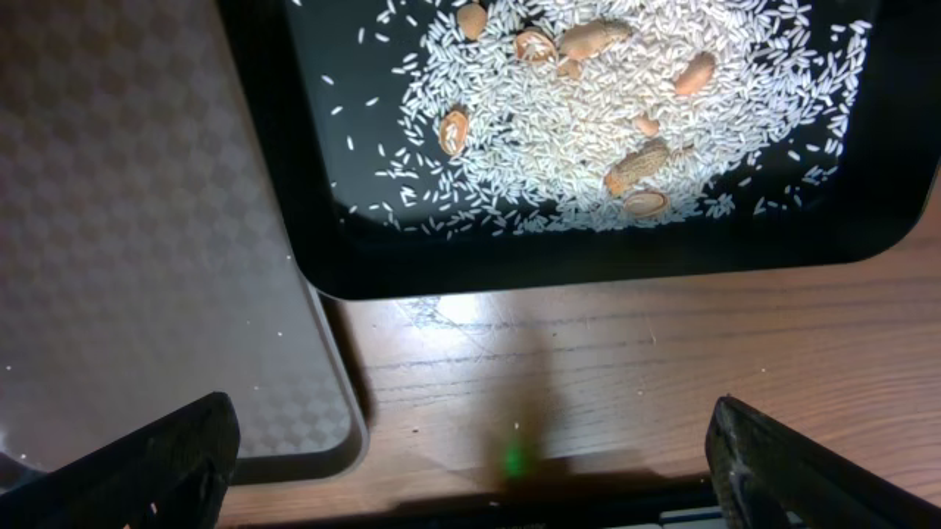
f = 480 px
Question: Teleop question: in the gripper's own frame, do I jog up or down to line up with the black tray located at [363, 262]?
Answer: Down

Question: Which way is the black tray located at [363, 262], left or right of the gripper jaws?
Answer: Left

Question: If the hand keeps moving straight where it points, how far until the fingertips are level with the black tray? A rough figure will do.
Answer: Approximately 16 cm

